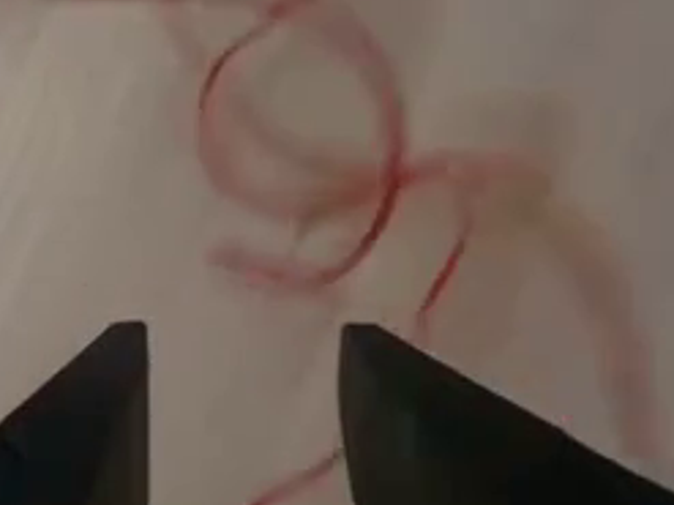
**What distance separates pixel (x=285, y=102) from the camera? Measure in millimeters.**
269 mm

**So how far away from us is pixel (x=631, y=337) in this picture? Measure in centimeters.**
23.1 cm

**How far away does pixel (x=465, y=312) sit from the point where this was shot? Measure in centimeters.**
23.7 cm

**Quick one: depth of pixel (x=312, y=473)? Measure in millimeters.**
224 mm

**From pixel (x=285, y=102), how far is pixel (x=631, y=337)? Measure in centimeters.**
11.4 cm

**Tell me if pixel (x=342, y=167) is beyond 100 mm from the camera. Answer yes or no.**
Yes

